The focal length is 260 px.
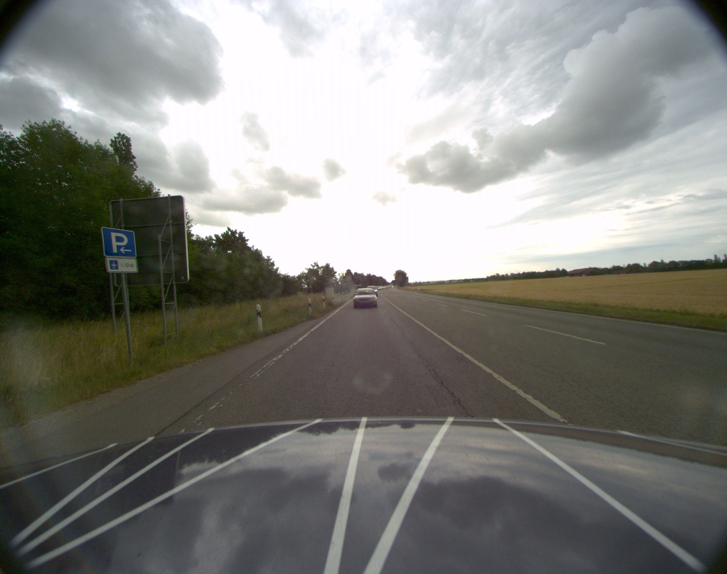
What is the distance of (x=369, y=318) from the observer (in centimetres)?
1335

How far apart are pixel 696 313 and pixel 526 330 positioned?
8.27m

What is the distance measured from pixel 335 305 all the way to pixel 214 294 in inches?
418

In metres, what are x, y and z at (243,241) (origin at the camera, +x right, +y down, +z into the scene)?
(-20.79, -8.28, 43.65)

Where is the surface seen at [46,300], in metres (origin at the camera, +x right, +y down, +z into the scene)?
(-13.80, 0.45, 11.09)

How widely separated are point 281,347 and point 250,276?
20.3 meters

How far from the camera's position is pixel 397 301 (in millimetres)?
25748

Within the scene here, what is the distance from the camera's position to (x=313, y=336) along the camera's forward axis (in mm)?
8964

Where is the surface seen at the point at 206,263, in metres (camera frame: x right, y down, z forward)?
(-13.71, -2.30, 22.02)

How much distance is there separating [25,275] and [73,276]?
4.31 ft

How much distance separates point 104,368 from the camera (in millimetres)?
5570

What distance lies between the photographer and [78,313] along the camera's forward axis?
11953 millimetres

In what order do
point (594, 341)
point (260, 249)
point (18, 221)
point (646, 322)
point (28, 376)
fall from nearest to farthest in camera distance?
point (28, 376)
point (594, 341)
point (646, 322)
point (18, 221)
point (260, 249)

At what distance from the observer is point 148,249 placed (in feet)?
28.0

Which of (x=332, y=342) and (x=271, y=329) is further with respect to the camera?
(x=271, y=329)

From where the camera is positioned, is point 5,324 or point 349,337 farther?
point 5,324

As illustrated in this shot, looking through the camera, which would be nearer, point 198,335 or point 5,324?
point 198,335

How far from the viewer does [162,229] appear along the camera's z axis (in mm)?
8173

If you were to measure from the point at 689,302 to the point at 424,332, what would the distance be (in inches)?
627

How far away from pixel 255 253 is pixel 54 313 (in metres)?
32.6

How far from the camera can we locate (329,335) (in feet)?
29.7

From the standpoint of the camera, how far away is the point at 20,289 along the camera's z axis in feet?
34.6

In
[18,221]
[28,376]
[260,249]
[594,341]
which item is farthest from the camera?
[260,249]
